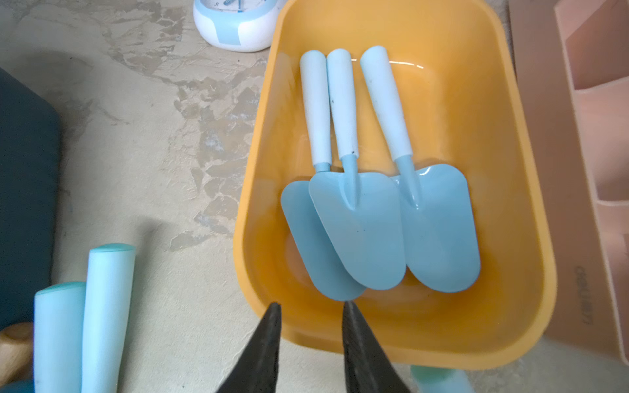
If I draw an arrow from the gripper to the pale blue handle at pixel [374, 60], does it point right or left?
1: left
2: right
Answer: 2
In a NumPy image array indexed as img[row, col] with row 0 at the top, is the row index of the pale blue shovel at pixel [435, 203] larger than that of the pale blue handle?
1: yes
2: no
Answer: 1
